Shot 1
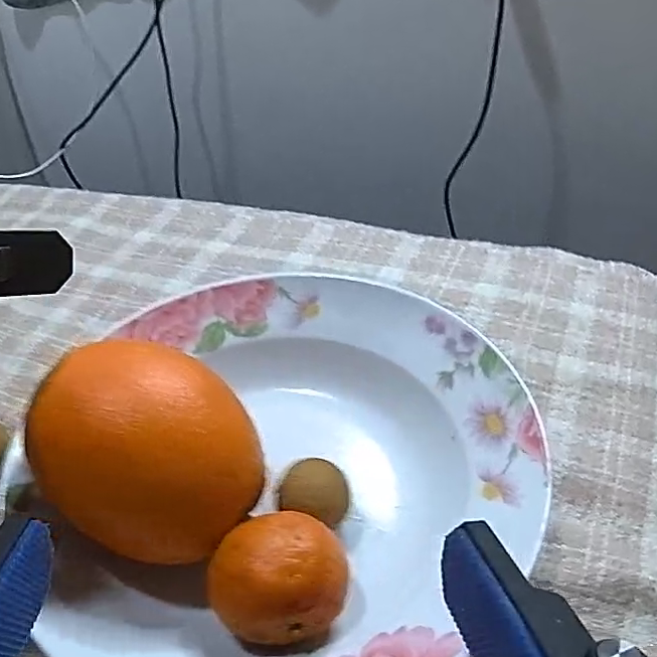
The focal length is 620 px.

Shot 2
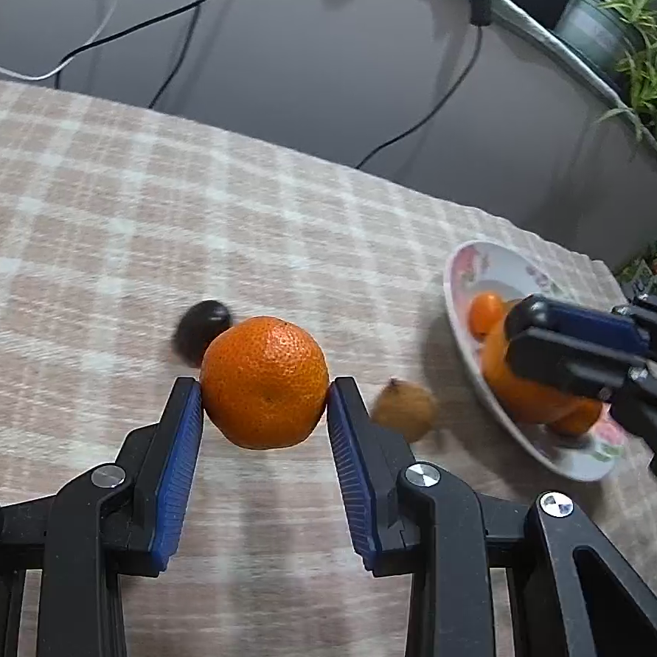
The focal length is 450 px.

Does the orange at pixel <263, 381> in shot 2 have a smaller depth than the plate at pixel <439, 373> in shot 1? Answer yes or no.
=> Yes.
